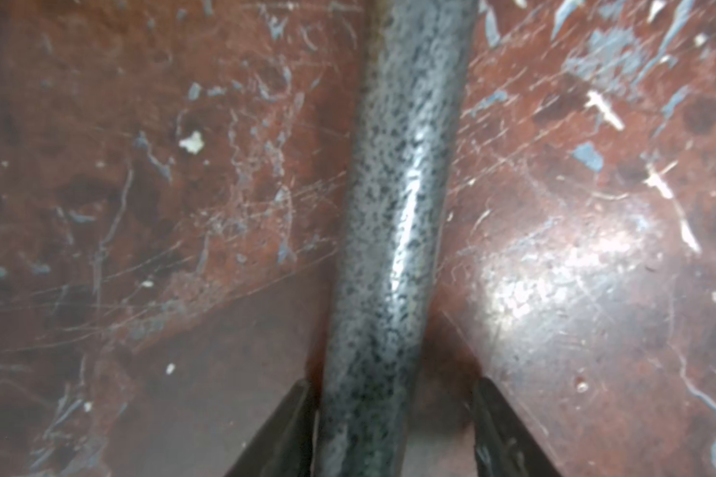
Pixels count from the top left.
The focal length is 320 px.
Give me the side offset to the shaft at (352,451), measured from the fingertips. Answer: Left: 1.0 centimetres.
